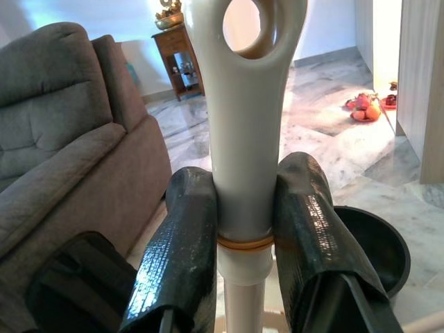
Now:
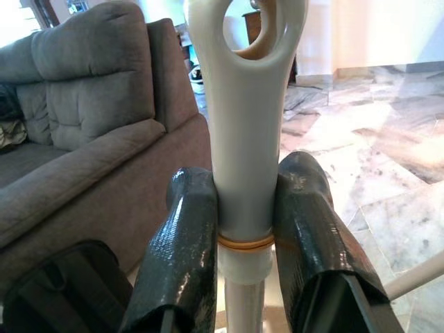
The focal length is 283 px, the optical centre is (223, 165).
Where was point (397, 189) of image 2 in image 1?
[315, 145]
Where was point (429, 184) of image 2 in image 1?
[333, 137]
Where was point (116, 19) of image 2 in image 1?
[66, 37]
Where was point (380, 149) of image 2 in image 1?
[294, 122]
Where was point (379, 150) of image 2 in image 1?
[293, 124]
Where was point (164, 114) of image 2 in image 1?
[121, 117]
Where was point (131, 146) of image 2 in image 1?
[103, 145]
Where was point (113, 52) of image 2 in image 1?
[68, 66]
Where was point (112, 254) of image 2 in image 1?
[108, 242]
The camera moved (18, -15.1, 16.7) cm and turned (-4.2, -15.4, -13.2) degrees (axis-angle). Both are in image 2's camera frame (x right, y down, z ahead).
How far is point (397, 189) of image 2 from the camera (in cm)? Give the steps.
In image 1: (315, 145)
Lens distortion: small
Without the rotation = (315, 145) rotated by (4.2, 15.4, 13.2) degrees = (415, 154)
Disparity in y = 154 − 189 = -35 px
Pixels from centre = 154 − 165 = -11 px
Depth = (focal length × move down − pixels from centre × move ahead) ÷ disparity = (283 × (-15.1) − (-11) × 16.7) ÷ (-35) = (-4273.3 − (-183.7)) ÷ (-35) = -4089.6 ÷ (-35) = 116.8 cm
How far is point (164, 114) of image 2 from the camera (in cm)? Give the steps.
In image 1: (121, 117)
Lens distortion: small
Without the rotation = (121, 117) rotated by (4.2, 15.4, 13.2) degrees = (215, 86)
Disparity in x = 215 − 164 = 51 px
Pixels from centre = 215 − 223 = -8 px
Depth = (focal length × move right − pixels from centre × move ahead) ÷ disparity = (283 × 18 − (-8) × 16.7) ÷ 51 = (5094 − (-133.6)) ÷ 51 = 5227.6 ÷ 51 = 102.5 cm
